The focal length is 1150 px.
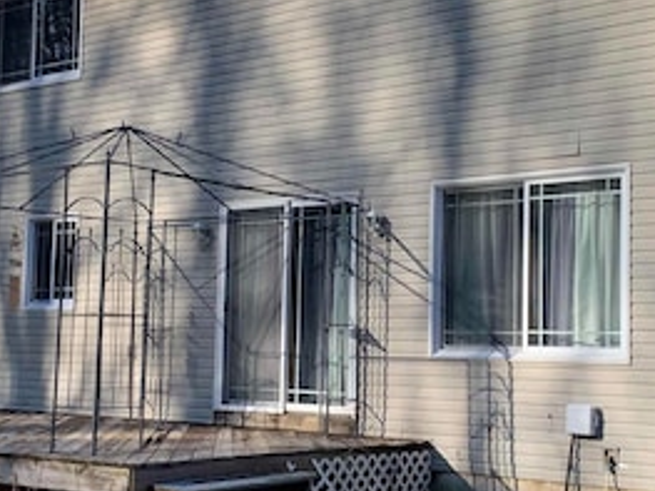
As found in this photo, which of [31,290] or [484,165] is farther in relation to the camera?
[31,290]

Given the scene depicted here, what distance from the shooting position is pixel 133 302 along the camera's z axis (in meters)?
11.7

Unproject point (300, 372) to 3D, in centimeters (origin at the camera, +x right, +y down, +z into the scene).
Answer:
(-25, 117, 1063)

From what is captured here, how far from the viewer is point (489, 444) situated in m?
9.27

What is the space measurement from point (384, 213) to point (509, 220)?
3.94 ft

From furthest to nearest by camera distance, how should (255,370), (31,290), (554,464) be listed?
(31,290) > (255,370) > (554,464)

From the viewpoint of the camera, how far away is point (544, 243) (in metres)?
9.18

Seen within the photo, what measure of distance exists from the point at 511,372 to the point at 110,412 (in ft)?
15.6

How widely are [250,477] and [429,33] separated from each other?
13.6 ft

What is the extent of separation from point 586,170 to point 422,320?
6.28ft

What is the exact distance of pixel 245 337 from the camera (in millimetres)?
11037

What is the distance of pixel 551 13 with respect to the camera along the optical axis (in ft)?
30.3

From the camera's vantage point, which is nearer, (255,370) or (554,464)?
(554,464)

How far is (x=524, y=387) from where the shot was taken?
29.9 feet

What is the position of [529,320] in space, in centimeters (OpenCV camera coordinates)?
(162, 60, 920)

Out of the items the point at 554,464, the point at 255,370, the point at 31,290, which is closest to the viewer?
the point at 554,464

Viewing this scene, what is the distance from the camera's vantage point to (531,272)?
9.20 metres

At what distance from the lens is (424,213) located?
32.3 feet

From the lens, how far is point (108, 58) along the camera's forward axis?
12.6m

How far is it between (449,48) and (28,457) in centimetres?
479

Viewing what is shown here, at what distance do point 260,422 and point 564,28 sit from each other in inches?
178

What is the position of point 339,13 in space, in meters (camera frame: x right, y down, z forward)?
(0.12, -2.15, 10.64)
